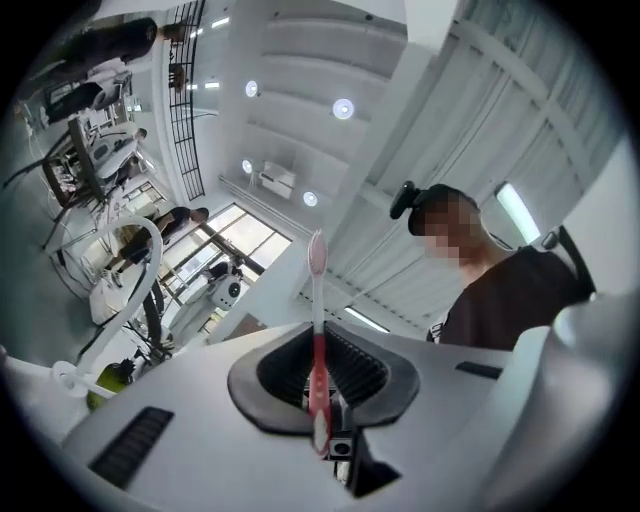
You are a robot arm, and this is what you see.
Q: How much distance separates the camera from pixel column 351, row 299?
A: 9.6 ft
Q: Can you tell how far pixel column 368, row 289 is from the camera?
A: 9.0 ft
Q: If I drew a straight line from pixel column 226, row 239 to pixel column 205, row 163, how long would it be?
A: 11.0 ft
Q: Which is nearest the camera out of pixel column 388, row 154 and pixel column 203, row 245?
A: pixel column 388, row 154
